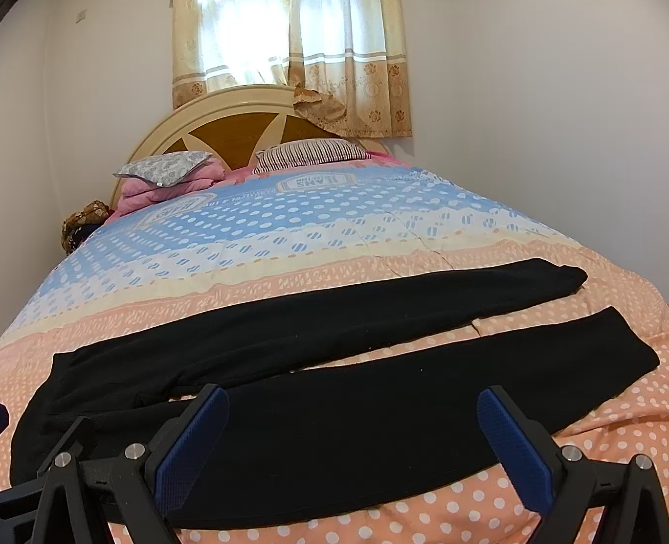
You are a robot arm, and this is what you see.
Estimate depth: pixel x=524, y=153.
1.215 metres

How far from the camera would you say pixel x=226, y=508 is?
0.161 metres

Compute the depth of pixel x=592, y=352 in camera coordinates.
0.227 metres

